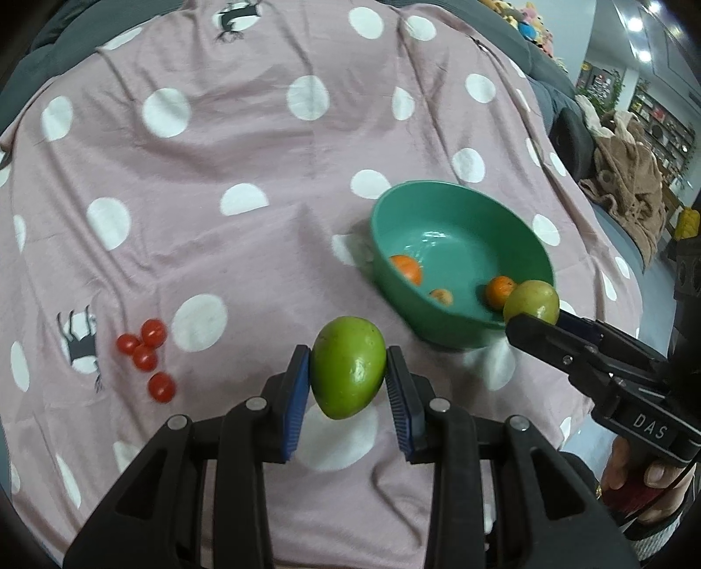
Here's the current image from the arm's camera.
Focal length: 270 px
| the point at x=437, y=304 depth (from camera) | 189 mm |
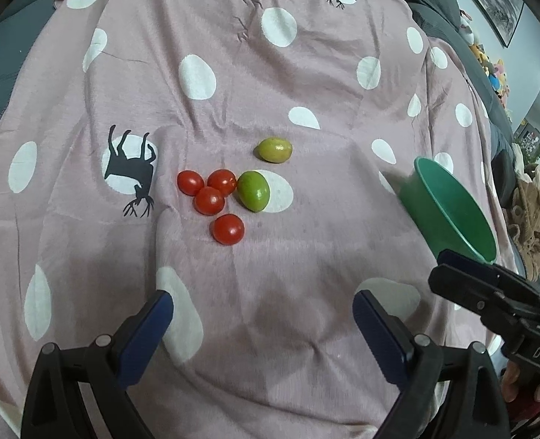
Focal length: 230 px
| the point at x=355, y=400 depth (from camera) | 126 mm |
